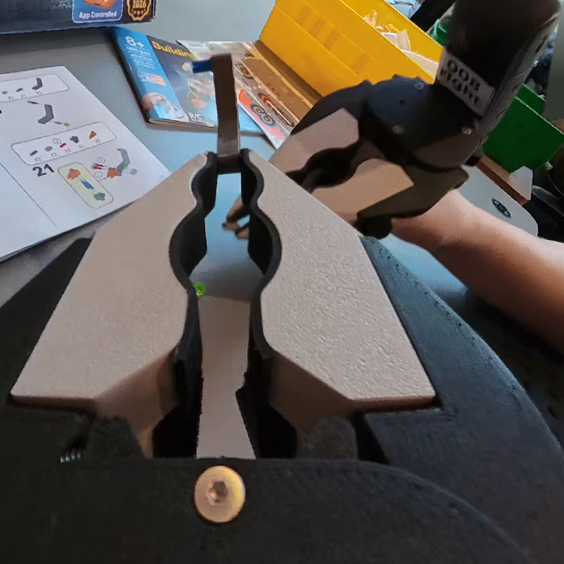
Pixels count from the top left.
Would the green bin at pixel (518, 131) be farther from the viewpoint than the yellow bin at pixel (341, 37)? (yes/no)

yes

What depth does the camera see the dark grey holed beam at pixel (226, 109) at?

14.9cm

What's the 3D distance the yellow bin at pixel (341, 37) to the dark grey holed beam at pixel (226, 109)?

40.5cm

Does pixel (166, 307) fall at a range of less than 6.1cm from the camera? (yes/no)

no

